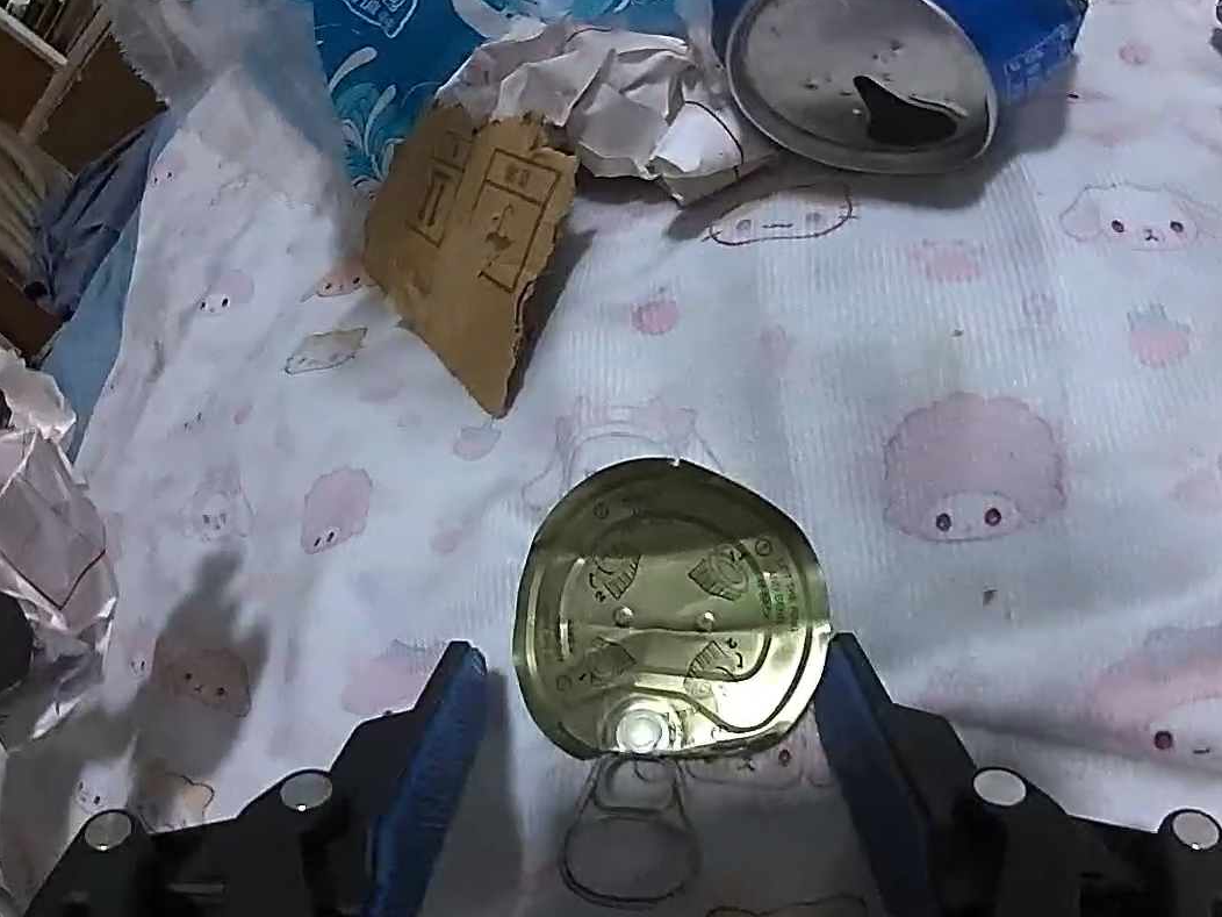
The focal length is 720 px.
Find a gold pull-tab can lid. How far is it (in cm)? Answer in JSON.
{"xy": [673, 606], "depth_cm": 10.9}
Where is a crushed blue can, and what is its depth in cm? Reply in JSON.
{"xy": [893, 30], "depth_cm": 10.1}
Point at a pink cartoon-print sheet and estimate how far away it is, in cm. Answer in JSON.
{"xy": [1172, 379], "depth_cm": 9.0}
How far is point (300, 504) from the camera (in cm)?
17.7
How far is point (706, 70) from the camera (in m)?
0.140
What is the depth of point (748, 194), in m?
0.147
